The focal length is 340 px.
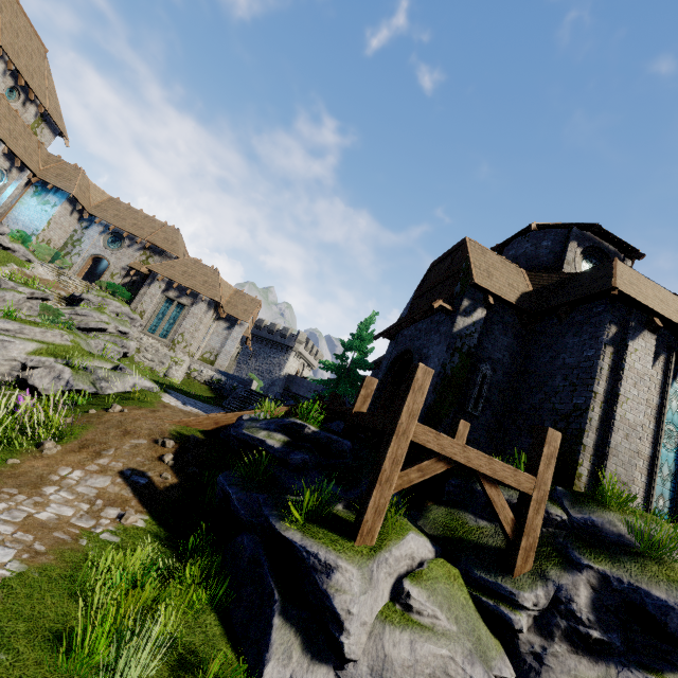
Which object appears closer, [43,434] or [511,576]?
[511,576]

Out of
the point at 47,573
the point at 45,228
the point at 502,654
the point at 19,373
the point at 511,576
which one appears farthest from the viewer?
the point at 45,228

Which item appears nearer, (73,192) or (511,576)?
(511,576)

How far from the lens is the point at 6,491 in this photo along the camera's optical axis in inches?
240

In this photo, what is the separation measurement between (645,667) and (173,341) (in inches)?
1213

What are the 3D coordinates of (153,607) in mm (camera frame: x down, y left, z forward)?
(3859, 2671, 4871)

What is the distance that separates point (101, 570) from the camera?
4723 mm

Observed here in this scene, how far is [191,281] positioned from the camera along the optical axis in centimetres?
3050

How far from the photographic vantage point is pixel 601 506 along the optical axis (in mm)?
6988

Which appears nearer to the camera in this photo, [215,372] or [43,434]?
[43,434]

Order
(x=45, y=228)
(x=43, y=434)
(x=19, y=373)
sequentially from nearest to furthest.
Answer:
1. (x=43, y=434)
2. (x=19, y=373)
3. (x=45, y=228)

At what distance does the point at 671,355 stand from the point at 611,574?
25.0 feet

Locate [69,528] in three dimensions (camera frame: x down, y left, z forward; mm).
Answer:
(3275, 4669, 5871)

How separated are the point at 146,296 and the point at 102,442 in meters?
24.0

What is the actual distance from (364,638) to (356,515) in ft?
5.25

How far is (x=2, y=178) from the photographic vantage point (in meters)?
26.5

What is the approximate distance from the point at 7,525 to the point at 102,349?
12125mm

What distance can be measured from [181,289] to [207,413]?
19552mm

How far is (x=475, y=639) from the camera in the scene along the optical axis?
524cm

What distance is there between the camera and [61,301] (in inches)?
923

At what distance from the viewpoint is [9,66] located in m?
25.7

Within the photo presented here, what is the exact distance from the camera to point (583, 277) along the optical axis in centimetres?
1291

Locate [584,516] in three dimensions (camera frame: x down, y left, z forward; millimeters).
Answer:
(3578, -4945, 6836)
